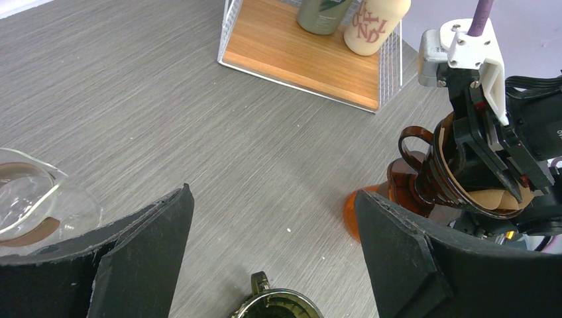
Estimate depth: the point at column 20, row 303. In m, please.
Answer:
Depth: 0.053 m.
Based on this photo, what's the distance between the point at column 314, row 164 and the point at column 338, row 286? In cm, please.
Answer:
It comes to 18.1 cm.
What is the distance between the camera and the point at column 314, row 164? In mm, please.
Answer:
The camera is 459 mm from the point at column 314, row 164.
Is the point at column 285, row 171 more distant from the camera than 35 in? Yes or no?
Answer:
No.
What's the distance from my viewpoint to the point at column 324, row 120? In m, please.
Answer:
About 0.499 m from the camera.
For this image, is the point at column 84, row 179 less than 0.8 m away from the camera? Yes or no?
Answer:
Yes.
